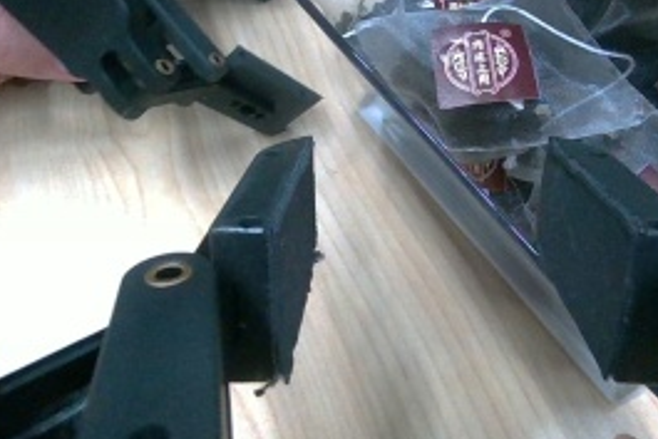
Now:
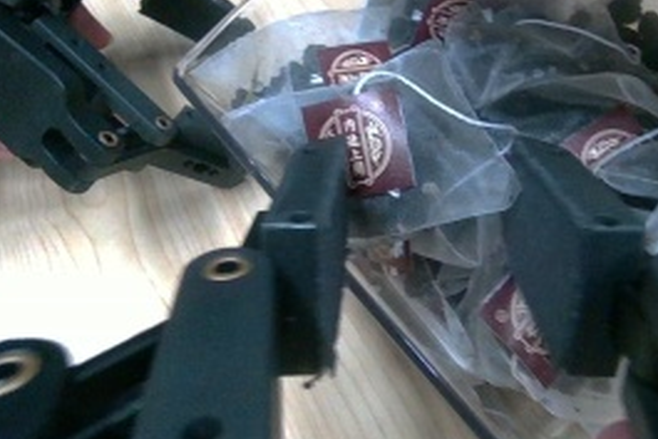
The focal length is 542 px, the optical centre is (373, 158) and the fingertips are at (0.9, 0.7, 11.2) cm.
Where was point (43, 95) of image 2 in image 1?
[106, 16]
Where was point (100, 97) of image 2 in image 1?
[158, 27]
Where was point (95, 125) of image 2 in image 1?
[152, 52]
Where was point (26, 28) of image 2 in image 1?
out of view
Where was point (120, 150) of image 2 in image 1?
[175, 79]
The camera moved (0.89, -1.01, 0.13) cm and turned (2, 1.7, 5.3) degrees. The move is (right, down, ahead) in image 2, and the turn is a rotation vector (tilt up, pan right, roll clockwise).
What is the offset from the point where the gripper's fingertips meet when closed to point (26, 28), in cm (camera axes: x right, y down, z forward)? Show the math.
Same point in image 1: out of view, so can't triangulate
Estimated depth ≈ 14.6 cm
Right of the camera ≈ -9.5 cm
Down from the camera ≈ -3.5 cm
From the fingertips = (right, down, depth) - fingertips = (-9.5, -3.5, 14.6) - (0.9, 0.7, 11.2) = (-10.4, -4.2, 3.4) cm
Between the fingers? no
